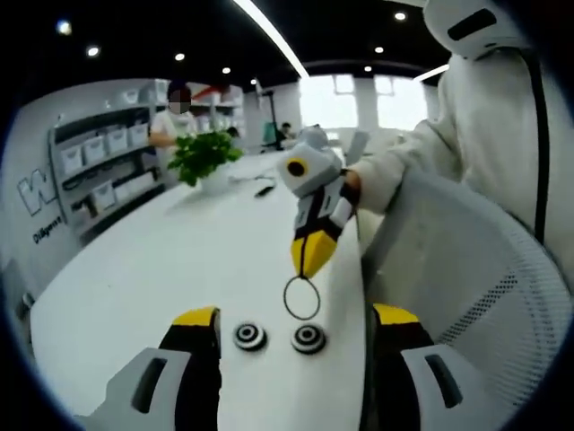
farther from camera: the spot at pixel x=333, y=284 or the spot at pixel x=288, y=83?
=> That would be the spot at pixel x=288, y=83.
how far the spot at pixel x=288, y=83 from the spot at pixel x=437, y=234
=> ~18.6 feet
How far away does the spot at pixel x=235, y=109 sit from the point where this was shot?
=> Around 12.5 feet.
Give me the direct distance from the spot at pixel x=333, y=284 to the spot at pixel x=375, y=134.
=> Looks like 17.4 feet.
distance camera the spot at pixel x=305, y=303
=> Looks like 0.9 feet.
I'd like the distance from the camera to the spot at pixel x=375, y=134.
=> Around 14.6 feet.
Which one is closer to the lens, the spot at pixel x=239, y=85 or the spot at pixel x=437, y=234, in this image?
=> The spot at pixel x=437, y=234 is nearer the lens.
